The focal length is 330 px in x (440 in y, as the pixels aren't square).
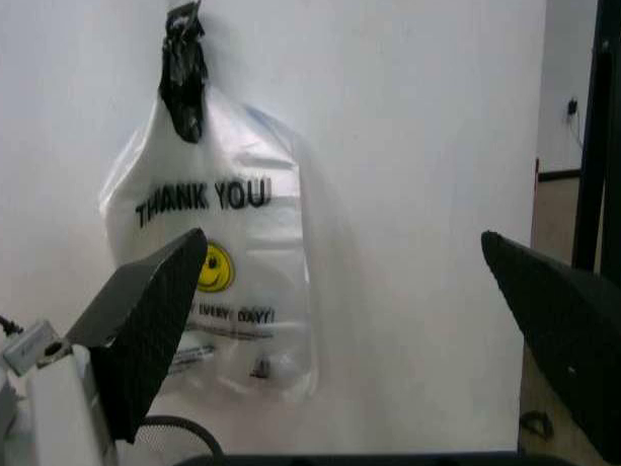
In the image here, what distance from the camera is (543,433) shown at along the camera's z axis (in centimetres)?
66.7

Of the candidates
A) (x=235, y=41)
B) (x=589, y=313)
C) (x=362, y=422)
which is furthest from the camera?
(x=362, y=422)

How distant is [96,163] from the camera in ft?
1.708

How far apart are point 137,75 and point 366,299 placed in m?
0.440

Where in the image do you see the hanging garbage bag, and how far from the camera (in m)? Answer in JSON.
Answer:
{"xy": [226, 263], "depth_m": 0.495}

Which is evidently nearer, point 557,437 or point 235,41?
point 235,41

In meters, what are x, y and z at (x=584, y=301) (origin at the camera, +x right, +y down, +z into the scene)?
(0.066, 0.012, 0.079)

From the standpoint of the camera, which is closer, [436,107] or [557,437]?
[436,107]

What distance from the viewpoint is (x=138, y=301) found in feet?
0.256

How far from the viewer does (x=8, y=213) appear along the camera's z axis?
0.544m

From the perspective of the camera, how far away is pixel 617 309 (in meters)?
0.078

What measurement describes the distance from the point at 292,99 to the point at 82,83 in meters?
0.324

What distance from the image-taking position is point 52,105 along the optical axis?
0.507 m

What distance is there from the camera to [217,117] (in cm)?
47.0

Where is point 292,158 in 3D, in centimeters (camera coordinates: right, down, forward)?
(-2.6, -7.9, 47.0)

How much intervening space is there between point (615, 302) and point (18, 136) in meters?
0.709

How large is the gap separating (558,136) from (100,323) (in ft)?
9.296

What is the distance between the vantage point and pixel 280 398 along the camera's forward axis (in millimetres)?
504
